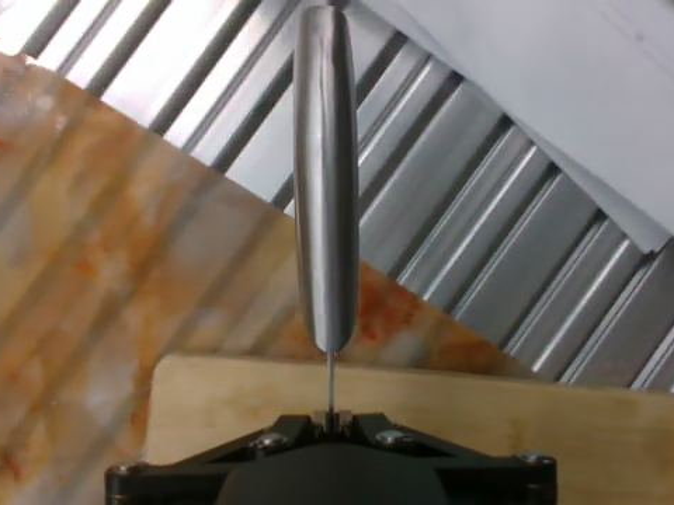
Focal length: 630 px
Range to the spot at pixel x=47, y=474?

I'd estimate 357 mm.

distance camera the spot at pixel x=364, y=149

It's 371 mm away.

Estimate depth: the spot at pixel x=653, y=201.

That's 375 mm.

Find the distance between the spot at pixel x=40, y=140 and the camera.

About 352 mm from the camera.

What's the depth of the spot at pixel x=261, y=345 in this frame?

366 mm, roughly.

